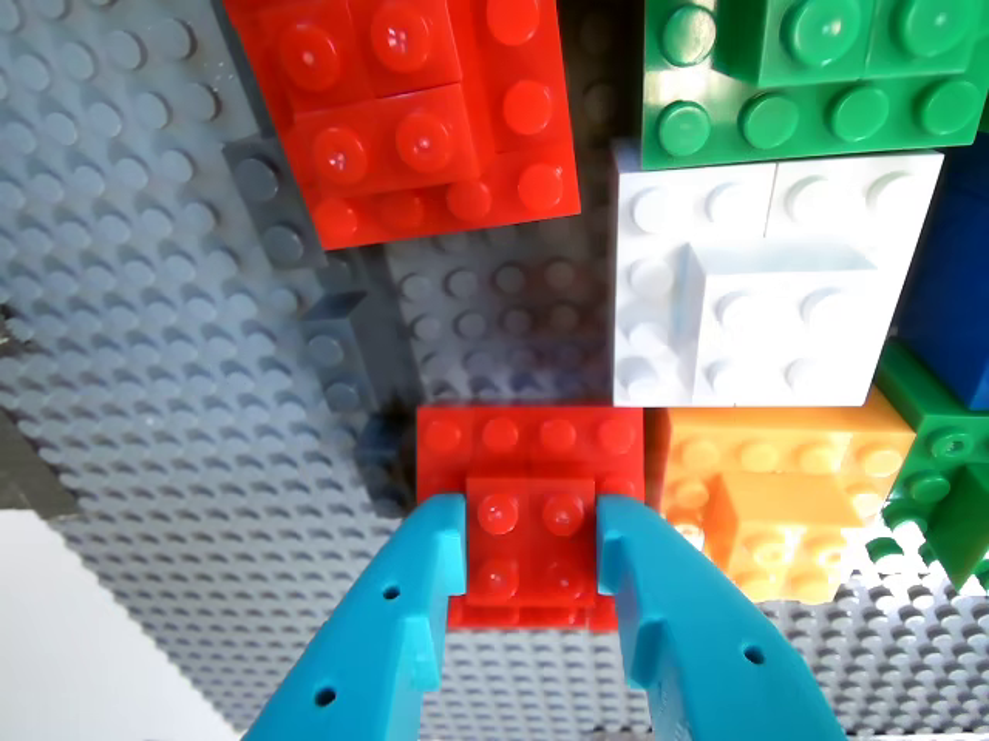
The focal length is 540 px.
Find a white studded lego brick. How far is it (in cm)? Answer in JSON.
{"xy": [778, 323], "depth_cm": 5.2}
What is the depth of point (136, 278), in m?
0.091
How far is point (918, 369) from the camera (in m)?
0.076
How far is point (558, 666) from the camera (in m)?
0.144
